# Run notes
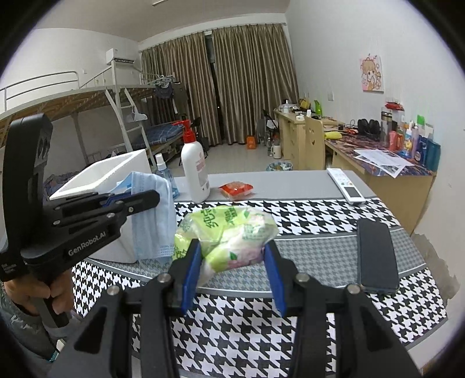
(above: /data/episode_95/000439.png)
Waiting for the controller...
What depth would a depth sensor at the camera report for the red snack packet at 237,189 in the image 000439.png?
420 mm

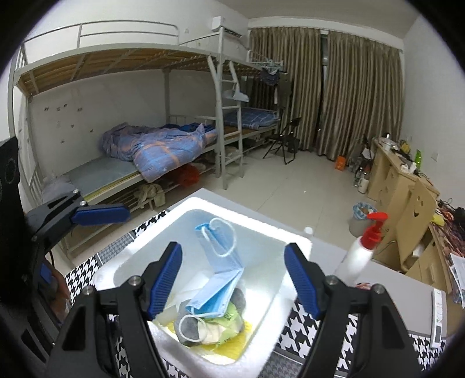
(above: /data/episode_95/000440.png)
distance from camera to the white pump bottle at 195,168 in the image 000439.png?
391 mm

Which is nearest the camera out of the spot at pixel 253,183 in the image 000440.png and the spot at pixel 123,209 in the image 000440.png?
the spot at pixel 123,209 in the image 000440.png

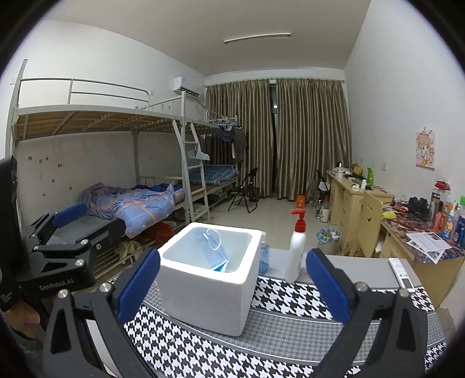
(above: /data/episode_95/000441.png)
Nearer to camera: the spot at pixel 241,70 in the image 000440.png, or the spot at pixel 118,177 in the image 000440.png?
the spot at pixel 118,177 in the image 000440.png

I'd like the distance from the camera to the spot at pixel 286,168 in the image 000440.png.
2629 mm

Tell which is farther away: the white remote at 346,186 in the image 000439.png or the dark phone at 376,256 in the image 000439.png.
the white remote

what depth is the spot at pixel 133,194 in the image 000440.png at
1599 mm

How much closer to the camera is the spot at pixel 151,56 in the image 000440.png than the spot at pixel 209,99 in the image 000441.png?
2804 mm

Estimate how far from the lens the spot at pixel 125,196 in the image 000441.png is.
1553 mm

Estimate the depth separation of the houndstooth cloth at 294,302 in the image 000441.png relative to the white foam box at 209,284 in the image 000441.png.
114 mm

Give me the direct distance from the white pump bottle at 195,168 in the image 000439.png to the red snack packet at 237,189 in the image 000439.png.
109 mm

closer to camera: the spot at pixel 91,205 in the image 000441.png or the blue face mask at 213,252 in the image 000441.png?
the blue face mask at 213,252 in the image 000441.png

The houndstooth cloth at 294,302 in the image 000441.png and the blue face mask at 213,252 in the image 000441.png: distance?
230 mm

